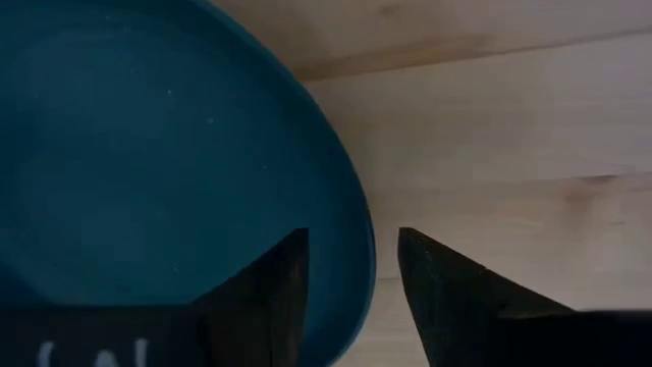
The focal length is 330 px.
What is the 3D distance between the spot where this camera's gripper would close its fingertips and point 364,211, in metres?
0.01

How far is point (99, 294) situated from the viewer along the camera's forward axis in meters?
0.17

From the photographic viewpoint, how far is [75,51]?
4.38 inches

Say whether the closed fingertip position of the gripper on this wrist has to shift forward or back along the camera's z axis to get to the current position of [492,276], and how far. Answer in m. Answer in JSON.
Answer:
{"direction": "back", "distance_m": 0.040}

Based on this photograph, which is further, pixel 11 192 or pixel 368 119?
pixel 11 192

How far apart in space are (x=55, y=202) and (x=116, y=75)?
0.243 ft

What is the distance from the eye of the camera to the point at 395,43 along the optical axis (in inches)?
4.13

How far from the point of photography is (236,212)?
13.3 cm

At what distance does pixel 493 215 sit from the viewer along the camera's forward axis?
0.13 m

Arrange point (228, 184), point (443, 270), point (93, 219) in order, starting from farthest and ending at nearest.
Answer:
point (93, 219), point (228, 184), point (443, 270)

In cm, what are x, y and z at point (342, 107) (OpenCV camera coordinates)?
(0.5, -2.8, 11.8)

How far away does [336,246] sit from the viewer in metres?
0.13

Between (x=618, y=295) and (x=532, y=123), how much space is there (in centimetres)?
9.2

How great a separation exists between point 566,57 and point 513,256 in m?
0.08

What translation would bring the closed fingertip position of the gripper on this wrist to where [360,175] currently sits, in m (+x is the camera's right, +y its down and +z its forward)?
(0.002, -0.023, 0.021)

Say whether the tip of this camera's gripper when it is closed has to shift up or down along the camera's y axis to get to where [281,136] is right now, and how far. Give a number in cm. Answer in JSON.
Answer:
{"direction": "up", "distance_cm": 3.7}

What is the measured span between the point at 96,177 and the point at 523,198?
17.2cm

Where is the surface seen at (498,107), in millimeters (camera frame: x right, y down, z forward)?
(57, -26, 110)

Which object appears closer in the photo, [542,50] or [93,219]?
[542,50]

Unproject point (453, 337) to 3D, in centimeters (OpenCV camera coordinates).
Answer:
(2.7, 3.2, 7.0)

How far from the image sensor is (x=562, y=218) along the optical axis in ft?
0.41

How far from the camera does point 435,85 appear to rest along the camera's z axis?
0.359ft

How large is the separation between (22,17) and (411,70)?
133 millimetres

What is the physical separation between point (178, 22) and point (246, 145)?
0.143 ft

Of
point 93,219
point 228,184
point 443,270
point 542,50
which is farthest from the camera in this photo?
point 93,219

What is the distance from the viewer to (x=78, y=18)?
0.11 meters

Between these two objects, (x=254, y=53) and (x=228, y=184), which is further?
(x=228, y=184)
